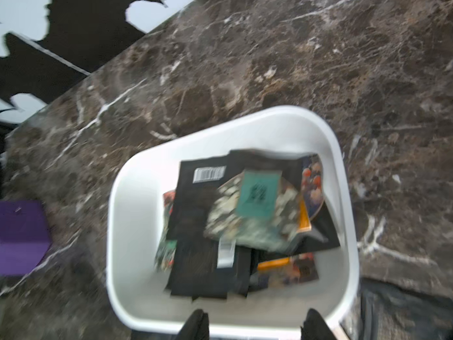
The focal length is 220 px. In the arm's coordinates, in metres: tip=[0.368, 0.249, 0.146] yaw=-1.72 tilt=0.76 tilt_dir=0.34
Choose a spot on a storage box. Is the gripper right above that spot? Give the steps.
Storage box: at (132, 228)
Spot straight below the gripper: (306, 275)
Error right in the image ≈ -0.192 m
Error up in the image ≈ 0.041 m
Image right, in the arm's axes = (cos(yaw), sin(yaw)) = (cos(-1.72), sin(-1.72)) = (-0.149, -0.989)
Image up, in the arm's axes = (-sin(yaw), cos(yaw)) = (0.989, -0.149)
Move = error right * image right + error up * image up = -0.192 * (-0.149, -0.989) + 0.041 * (0.989, -0.149) = (0.069, 0.184) m
New position = tip + move = (0.368, 0.249) + (0.069, 0.184) = (0.437, 0.433) m
Length of the move = sqrt(0.069^2 + 0.184^2) = 0.197 m
Lined up (within 0.02 m)? 0.197 >= 0.02, so no
